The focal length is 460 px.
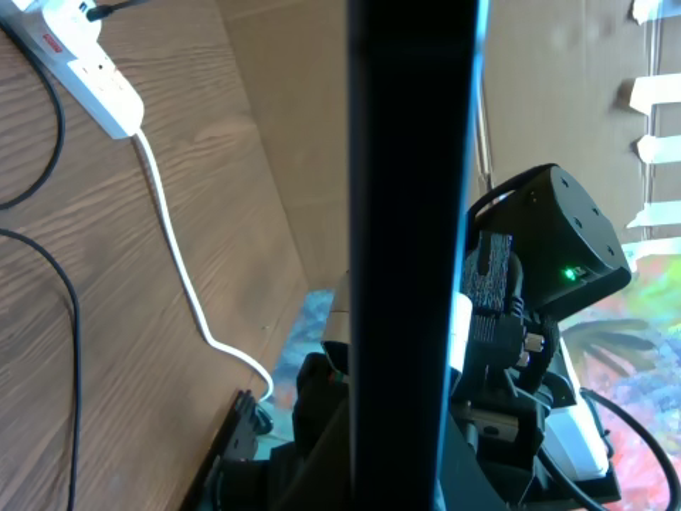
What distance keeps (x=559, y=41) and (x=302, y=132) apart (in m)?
0.51

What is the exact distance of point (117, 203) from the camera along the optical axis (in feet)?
1.77

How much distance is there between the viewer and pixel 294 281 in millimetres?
1018

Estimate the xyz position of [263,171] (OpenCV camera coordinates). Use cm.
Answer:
(-15.4, -17.1, 94.7)

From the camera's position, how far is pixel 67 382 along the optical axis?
444 mm

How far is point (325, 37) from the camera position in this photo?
863mm

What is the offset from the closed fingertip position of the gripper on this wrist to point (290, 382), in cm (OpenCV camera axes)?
(-10.4, 21.9, 83.3)

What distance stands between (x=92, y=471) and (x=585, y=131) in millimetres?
919

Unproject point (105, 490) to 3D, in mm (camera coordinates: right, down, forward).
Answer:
(-229, 231, 466)

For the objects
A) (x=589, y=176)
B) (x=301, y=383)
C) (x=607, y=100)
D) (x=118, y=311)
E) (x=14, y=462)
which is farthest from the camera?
(x=589, y=176)

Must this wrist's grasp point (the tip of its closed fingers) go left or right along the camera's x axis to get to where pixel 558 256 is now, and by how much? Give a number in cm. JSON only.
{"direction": "right", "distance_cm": 9.5}

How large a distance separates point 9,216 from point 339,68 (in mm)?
635

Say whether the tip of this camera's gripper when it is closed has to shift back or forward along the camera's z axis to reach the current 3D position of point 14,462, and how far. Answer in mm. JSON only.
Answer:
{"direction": "forward", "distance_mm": 293}

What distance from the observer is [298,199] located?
101.3cm

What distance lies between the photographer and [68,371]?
0.45 m

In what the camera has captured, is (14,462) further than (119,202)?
No

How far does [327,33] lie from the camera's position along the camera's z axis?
0.86m

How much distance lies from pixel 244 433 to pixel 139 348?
22.6 cm

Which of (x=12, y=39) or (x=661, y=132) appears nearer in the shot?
(x=12, y=39)

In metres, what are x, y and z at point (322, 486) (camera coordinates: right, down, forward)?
(-0.002, 0.030, 0.061)

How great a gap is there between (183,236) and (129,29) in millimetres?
272

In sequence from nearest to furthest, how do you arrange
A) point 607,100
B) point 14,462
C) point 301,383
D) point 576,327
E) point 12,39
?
point 301,383 → point 14,462 → point 12,39 → point 607,100 → point 576,327

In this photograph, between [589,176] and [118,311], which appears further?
[589,176]

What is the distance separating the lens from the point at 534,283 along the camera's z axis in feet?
0.71

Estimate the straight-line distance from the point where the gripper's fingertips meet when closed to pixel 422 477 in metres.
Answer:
0.04

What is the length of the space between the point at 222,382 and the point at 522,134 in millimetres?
697

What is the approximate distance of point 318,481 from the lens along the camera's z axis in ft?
0.20
